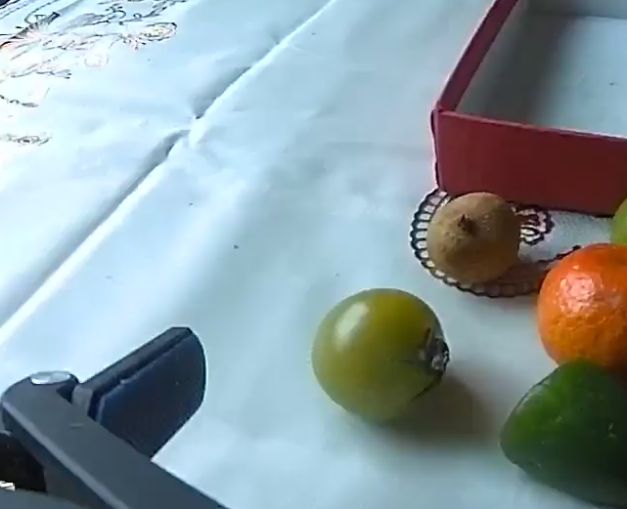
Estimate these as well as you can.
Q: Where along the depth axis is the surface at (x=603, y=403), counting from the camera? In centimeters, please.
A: About 15.1 cm.
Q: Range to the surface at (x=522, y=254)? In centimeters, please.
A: That's 23.4 cm.
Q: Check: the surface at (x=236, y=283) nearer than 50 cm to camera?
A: yes
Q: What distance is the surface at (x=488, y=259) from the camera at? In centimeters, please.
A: About 21.6 cm.
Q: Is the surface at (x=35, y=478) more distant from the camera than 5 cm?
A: yes
